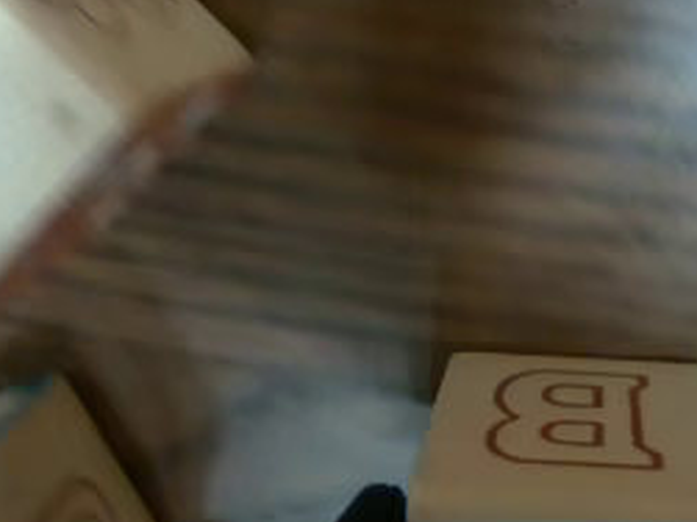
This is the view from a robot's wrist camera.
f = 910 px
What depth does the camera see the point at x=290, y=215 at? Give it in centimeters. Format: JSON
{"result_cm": 10.8}
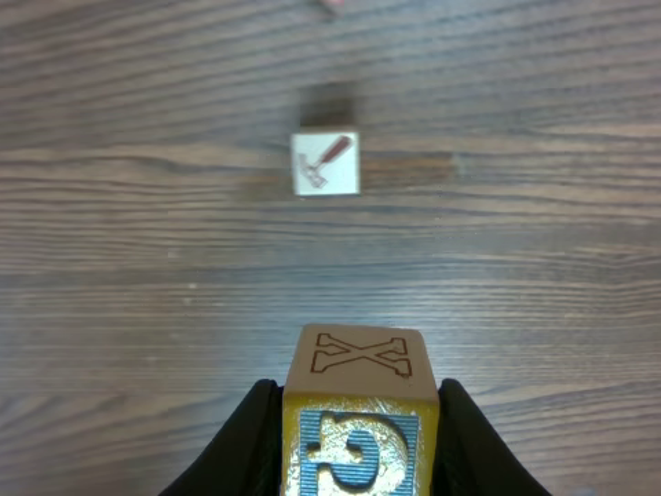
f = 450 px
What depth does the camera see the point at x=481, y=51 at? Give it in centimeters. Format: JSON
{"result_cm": 21.9}
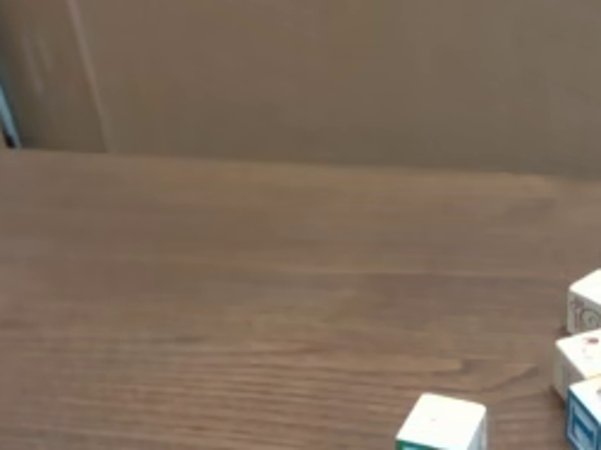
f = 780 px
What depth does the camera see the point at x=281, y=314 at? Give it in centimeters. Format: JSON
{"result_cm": 46.4}
